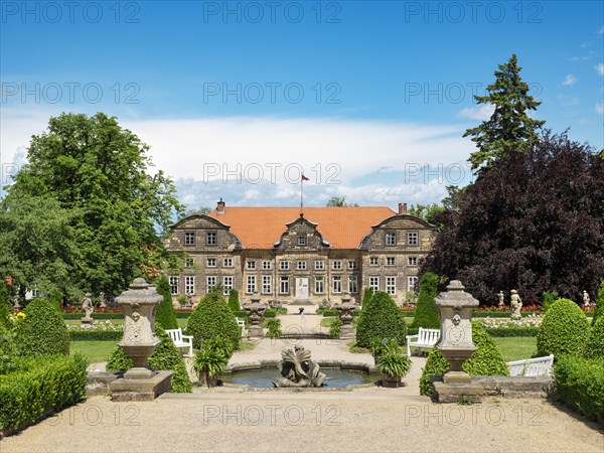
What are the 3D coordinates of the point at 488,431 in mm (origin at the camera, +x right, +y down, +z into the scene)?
(2184, 2396, 7801)

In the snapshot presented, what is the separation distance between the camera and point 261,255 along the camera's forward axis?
4869cm

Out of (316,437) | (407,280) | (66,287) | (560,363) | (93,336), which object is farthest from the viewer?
(407,280)

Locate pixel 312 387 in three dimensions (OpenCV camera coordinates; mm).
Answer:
(214, 3251, 13508)

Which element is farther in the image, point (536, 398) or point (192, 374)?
point (192, 374)

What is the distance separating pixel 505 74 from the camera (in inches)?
1459

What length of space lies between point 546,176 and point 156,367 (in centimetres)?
2507

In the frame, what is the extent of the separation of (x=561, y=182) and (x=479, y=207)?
3898 millimetres

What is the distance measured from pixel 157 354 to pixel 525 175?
24909 millimetres

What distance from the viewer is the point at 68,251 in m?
29.7

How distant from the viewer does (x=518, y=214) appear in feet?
102

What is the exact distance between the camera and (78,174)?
1231 inches

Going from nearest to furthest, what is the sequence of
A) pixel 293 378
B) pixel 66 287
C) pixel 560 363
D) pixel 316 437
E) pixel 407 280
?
pixel 316 437
pixel 560 363
pixel 293 378
pixel 66 287
pixel 407 280

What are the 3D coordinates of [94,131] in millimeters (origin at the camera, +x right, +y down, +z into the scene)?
(-9909, -4535, 31797)

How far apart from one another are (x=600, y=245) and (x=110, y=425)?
27.9m

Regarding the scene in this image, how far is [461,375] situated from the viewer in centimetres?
932

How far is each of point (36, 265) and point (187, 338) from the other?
12.7 metres

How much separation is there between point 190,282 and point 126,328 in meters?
39.4

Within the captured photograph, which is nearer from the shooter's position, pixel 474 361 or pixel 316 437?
pixel 316 437

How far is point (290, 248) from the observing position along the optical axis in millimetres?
48594

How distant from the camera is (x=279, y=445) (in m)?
7.25

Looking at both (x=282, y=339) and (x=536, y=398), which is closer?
(x=536, y=398)

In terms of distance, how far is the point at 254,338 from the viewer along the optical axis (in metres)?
23.6
